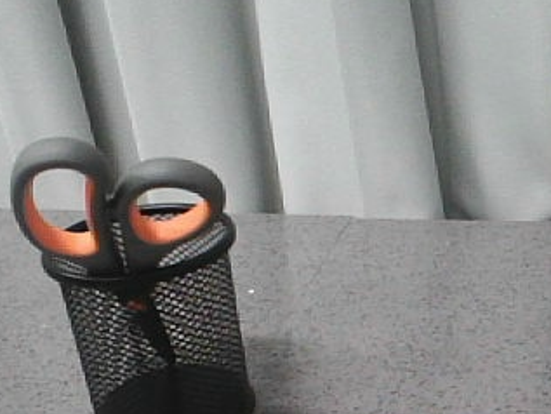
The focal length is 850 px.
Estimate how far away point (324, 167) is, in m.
0.667
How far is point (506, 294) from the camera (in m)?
0.528
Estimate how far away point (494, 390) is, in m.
0.435
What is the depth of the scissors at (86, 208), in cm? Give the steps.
Real span ≈ 7.1 cm
Edges: (11, 194), (202, 231)
Apparent span = √((202 - 11)² + (231 - 194)²) = 195 px
Depth = focal length · real span / apparent span = 850 · 7.1 / 195 = 30.9 cm
